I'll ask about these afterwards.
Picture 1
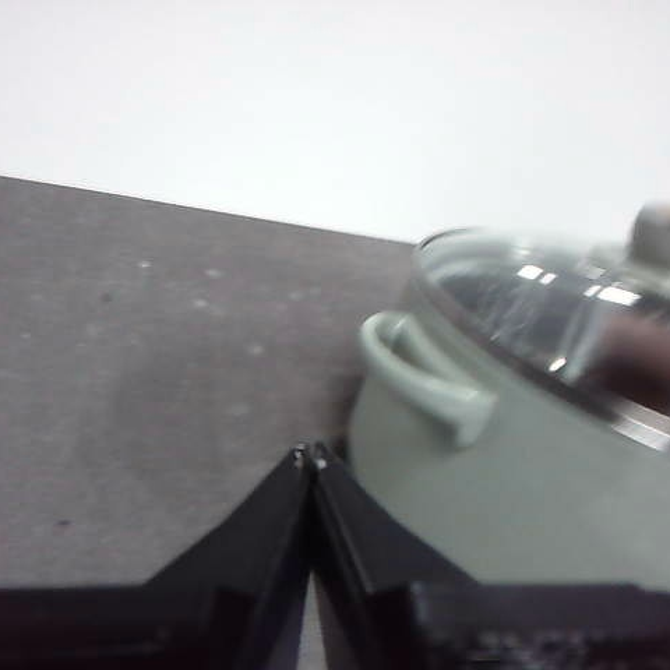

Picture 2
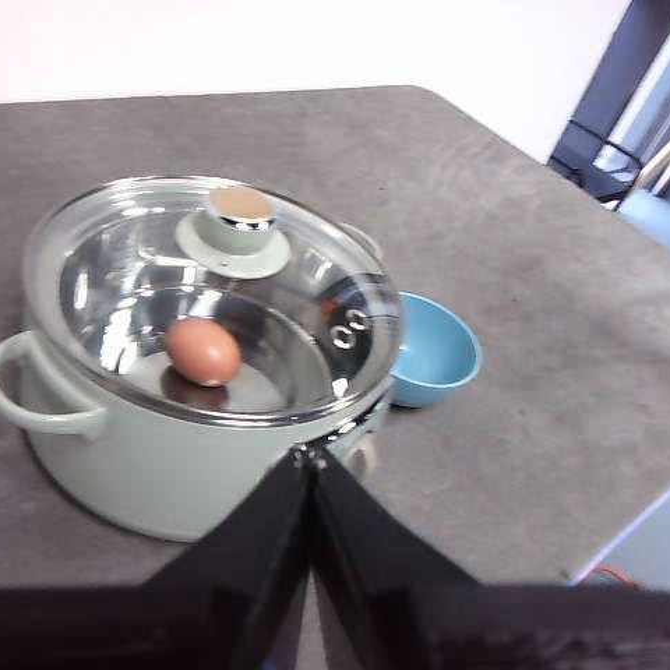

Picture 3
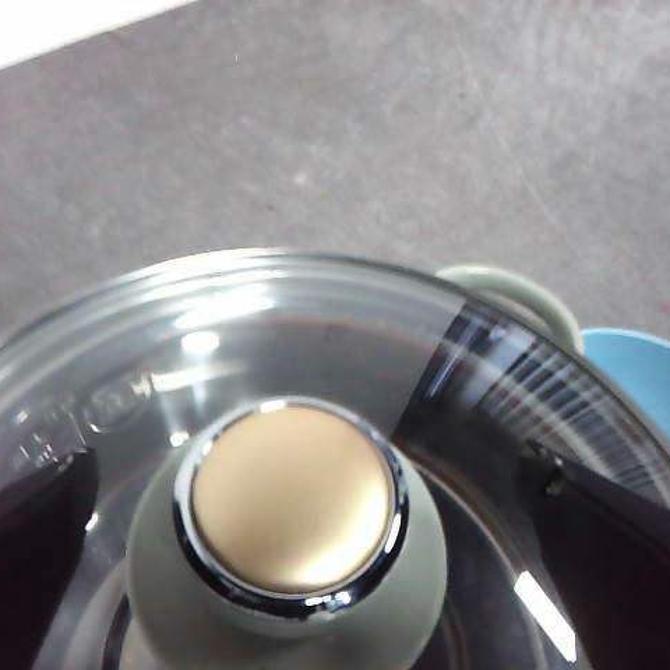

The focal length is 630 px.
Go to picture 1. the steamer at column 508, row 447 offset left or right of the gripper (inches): right: 3
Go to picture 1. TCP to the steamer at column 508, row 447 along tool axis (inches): 4
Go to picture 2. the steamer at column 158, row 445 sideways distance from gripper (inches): left: 3
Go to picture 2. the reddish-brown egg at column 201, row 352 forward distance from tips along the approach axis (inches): 11
